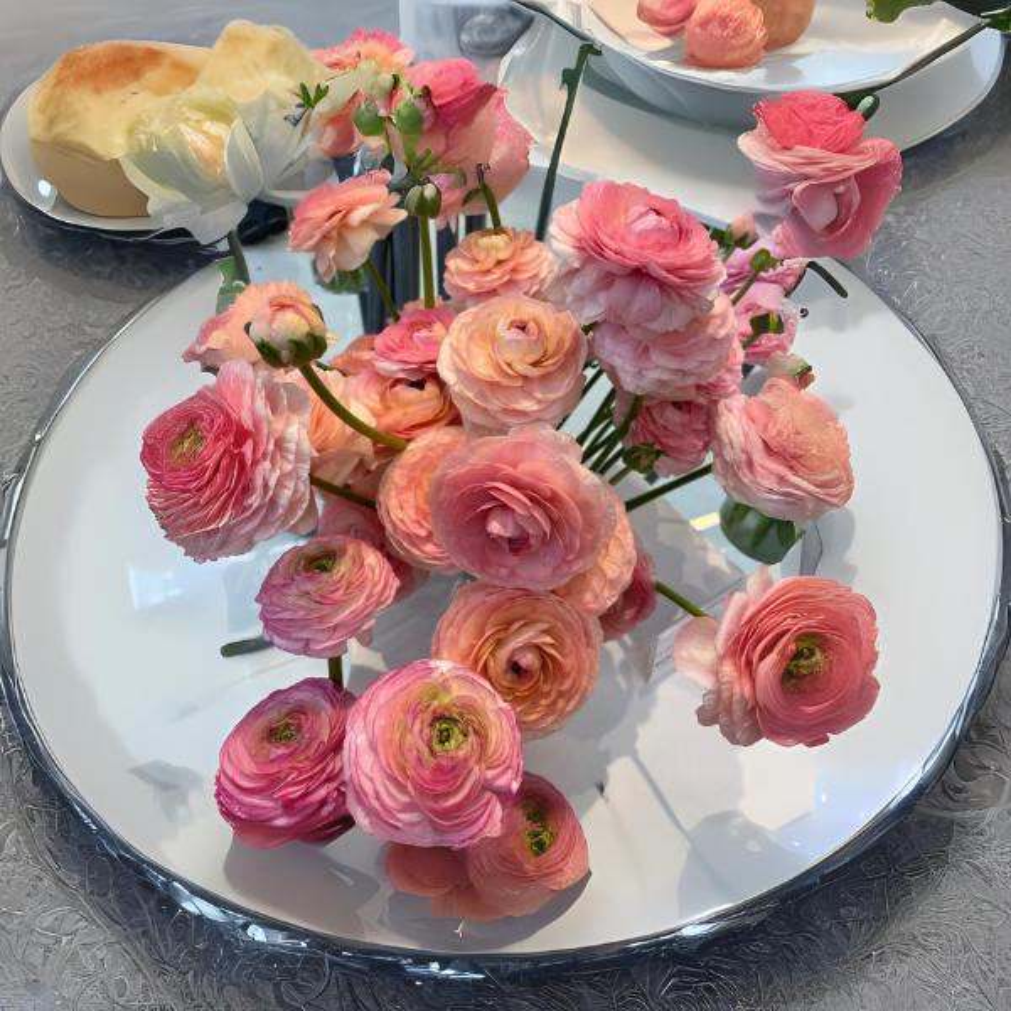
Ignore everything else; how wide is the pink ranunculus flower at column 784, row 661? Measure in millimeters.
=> 73 mm
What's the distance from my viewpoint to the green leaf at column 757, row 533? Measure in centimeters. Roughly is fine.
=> 63 cm
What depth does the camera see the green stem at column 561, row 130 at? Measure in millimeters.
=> 701 mm
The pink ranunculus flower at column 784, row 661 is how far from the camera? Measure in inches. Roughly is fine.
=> 22 in
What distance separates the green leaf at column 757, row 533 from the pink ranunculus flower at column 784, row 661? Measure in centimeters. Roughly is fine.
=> 10 cm
